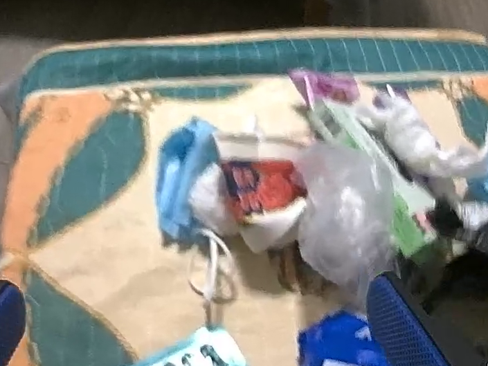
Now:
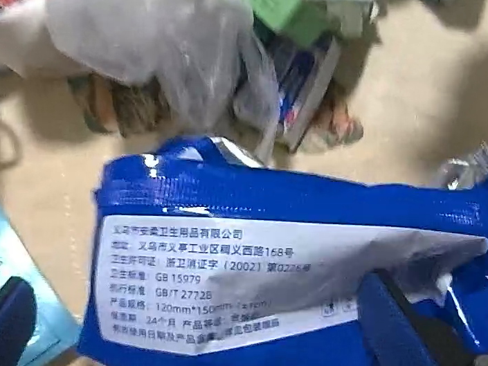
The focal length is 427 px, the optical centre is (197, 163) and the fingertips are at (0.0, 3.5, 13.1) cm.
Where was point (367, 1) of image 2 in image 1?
[455, 241]
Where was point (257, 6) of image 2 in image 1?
[400, 243]
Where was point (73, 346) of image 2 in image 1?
out of view
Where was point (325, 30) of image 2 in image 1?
[430, 258]
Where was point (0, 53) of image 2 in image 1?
[249, 239]
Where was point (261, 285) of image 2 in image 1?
out of view
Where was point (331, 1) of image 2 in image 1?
[438, 244]
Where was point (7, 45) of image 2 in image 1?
[259, 238]
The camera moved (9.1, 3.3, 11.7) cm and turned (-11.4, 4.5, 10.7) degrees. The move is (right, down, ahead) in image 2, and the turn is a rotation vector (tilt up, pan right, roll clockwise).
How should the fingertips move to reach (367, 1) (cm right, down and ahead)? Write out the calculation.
Same point in image 1: (455, 241)
Lens distortion: too large to triangulate
Estimated depth ≈ 17.0 cm
Right of the camera ≈ 7.6 cm
Down from the camera ≈ -7.3 cm
From the fingertips = (right, down, depth) − fingertips = (7.6, -7.3, 17.0) − (0.0, 3.5, 13.1) = (7.6, -10.8, 3.9) cm
Would closing now pinch that exact spot? no
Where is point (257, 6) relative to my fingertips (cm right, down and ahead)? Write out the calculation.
Same point in image 1: (400, 243)
Lens distortion: too large to triangulate
Estimated depth ≈ 14.7 cm
Right of the camera ≈ 2.2 cm
Down from the camera ≈ -5.7 cm
From the fingertips = (right, down, depth) − fingertips = (2.2, -5.7, 14.7) − (0.0, 3.5, 13.1) = (2.2, -9.2, 1.6) cm
Would closing now pinch that exact spot? no
